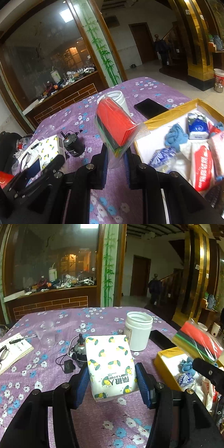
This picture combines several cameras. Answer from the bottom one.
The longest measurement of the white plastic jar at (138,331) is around 121 mm.
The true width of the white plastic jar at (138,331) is 73 mm.
